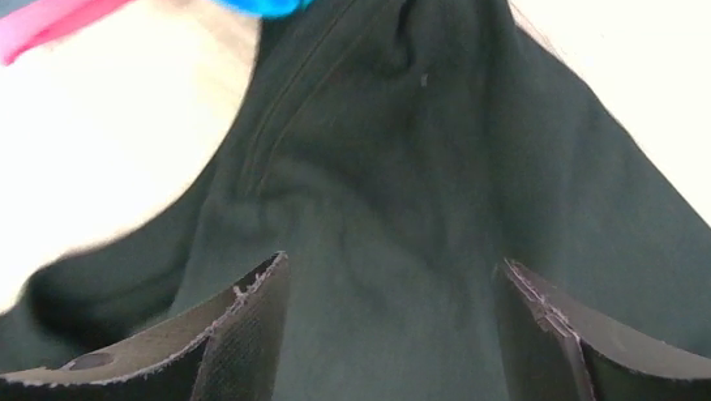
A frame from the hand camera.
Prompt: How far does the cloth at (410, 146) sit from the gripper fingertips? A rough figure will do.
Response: 49 millimetres

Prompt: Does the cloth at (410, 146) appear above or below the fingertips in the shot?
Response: above

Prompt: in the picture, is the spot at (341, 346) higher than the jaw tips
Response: no

